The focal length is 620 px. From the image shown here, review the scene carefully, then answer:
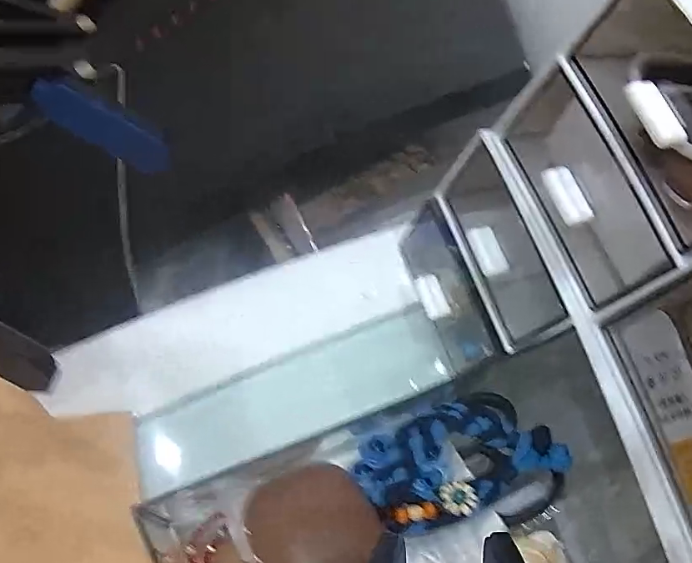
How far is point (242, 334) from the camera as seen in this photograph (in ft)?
0.82

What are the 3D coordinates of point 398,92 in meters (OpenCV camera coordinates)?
(0.029, -0.118, 0.373)

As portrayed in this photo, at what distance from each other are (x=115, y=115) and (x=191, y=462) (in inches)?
5.11

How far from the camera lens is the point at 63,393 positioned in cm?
23.4

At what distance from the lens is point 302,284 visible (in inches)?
10.32

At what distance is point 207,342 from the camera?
0.811 ft

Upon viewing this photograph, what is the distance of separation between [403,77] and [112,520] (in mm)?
294

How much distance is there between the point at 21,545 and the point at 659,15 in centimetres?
29.9

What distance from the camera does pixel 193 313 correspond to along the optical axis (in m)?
0.25

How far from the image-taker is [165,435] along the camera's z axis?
22.8cm

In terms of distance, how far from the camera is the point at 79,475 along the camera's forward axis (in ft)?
0.71

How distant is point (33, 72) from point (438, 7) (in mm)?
274

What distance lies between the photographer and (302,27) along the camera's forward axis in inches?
15.66

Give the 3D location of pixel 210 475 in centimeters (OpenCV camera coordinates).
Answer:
(-5.3, 7.1, 22.3)

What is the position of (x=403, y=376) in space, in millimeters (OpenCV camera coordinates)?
(23, 38, 247)

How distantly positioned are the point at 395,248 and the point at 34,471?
0.588 ft

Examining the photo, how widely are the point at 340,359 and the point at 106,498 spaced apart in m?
0.11

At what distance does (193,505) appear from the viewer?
217 millimetres
